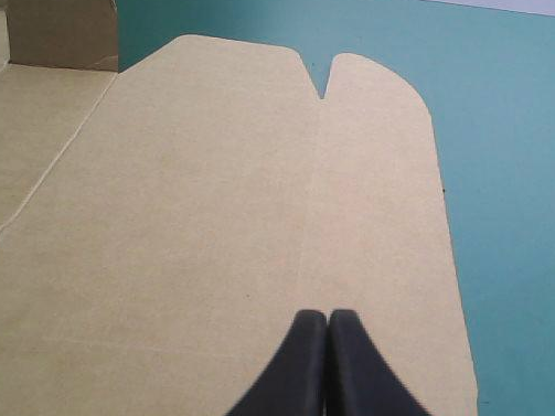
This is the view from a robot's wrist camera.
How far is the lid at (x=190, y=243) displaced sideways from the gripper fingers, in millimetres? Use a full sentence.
To line the gripper up with the lid at (x=190, y=243), it needs to move 83 millimetres left.
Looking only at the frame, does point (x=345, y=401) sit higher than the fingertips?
No.
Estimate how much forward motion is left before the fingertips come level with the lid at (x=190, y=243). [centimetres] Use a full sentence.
The gripper's remaining advance to be level with the lid at (x=190, y=243) is 20.6 centimetres.
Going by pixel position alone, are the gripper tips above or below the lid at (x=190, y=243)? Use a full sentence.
The gripper tips appear below the lid at (x=190, y=243) in the photo.
